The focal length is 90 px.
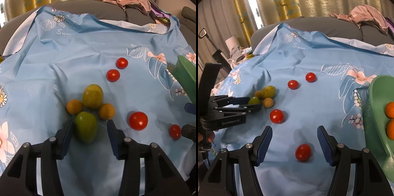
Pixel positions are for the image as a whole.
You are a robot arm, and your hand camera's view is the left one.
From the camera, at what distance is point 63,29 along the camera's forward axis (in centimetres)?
32.4

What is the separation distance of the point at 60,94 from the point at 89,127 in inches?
2.75

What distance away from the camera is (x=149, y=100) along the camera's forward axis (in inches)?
6.92

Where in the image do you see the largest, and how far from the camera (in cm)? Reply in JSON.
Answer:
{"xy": [138, 120], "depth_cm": 12.6}

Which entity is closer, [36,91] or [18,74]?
[36,91]

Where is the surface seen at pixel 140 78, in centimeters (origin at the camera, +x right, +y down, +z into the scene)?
(10.7, -5.0, 21.0)

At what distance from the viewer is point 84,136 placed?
109 mm

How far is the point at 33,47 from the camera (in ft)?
0.82

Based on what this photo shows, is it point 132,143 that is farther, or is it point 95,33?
point 95,33

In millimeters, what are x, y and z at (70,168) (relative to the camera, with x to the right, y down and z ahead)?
(-37, 98, 97)

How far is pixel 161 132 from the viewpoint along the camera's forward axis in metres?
0.14

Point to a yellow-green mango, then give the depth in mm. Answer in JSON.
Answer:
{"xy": [93, 96], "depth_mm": 135}

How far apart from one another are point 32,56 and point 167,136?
1.371 feet

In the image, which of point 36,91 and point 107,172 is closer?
point 107,172

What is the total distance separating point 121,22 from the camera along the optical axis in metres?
0.38

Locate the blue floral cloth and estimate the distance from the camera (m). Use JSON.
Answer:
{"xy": [43, 78], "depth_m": 0.147}

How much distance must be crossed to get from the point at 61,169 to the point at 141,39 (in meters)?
0.55

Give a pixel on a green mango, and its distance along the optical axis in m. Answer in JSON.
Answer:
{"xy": [85, 126], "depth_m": 0.111}

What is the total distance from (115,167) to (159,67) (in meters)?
0.26

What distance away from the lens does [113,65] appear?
0.719 ft

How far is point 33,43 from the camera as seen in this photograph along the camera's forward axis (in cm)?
26.0
